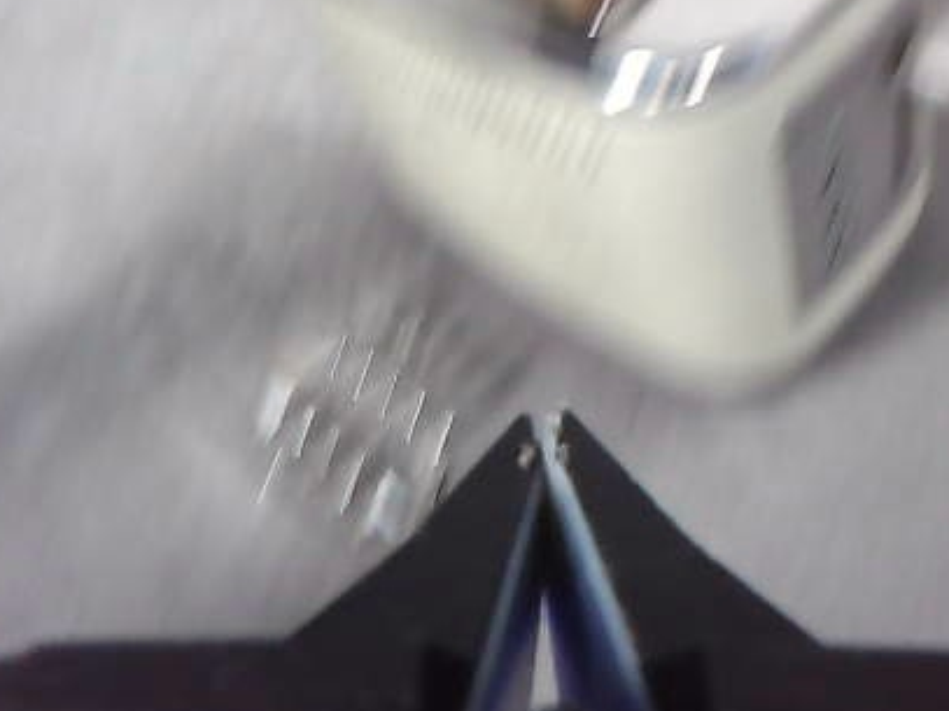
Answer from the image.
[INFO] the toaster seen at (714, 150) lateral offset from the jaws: right: 50 mm
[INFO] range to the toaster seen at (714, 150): 314 mm
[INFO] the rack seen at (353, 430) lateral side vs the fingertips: left
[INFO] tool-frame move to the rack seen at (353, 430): left: 86 mm, down: 178 mm and forward: 303 mm
